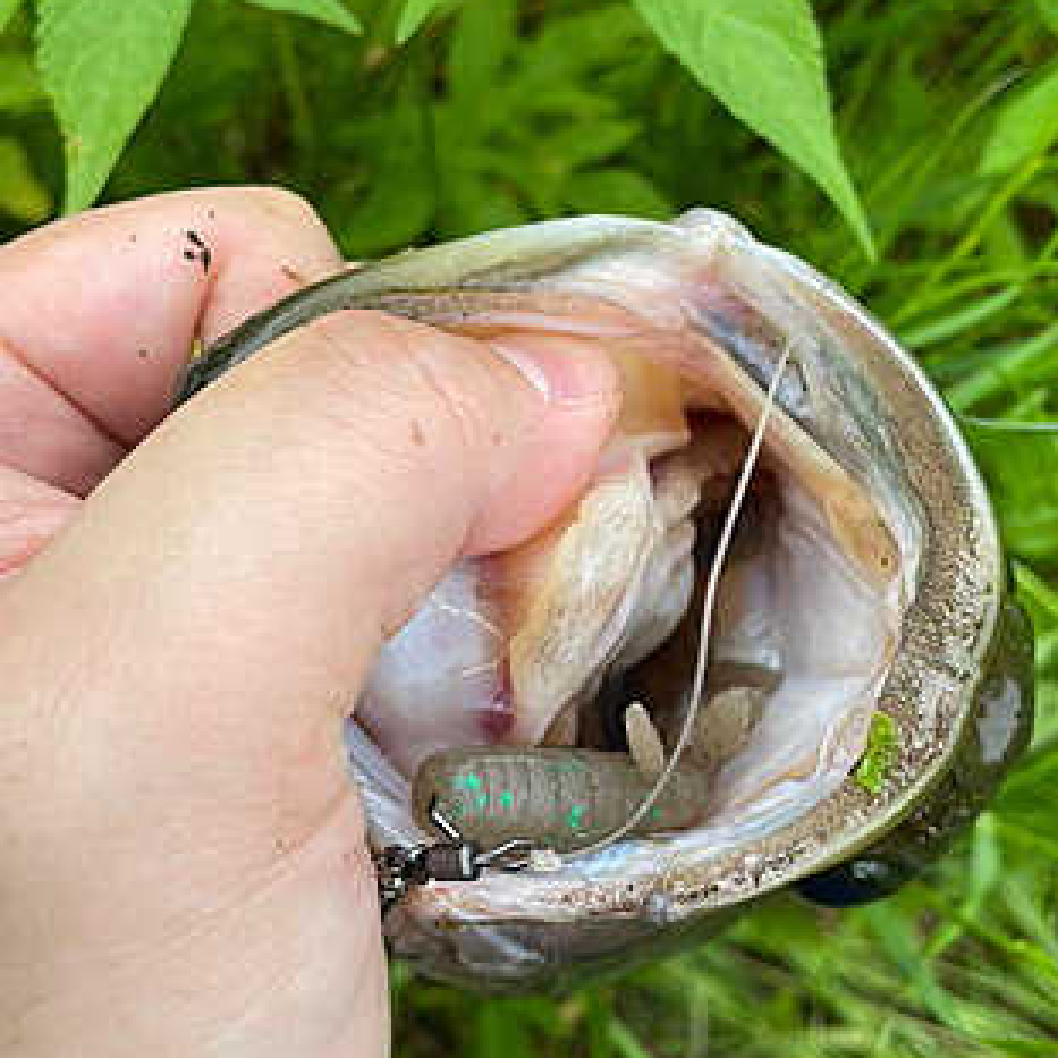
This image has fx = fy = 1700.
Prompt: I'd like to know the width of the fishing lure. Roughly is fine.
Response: 10 millimetres

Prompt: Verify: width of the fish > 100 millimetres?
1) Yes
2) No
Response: 2

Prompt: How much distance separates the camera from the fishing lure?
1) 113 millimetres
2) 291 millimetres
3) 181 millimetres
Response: 3

